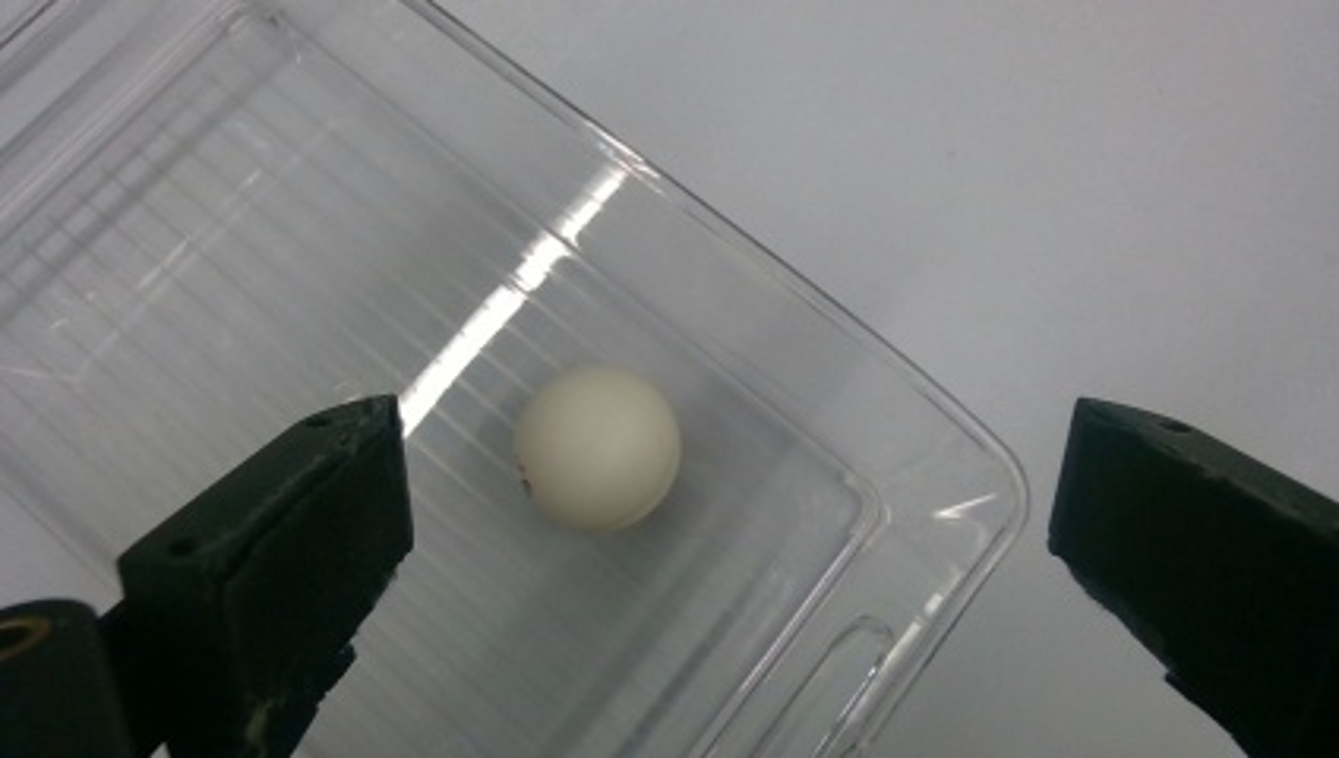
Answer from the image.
**Question:** Let's figure out how wide the white table tennis ball at [598, 427] is.
**Answer:** Close to 0.041 metres.

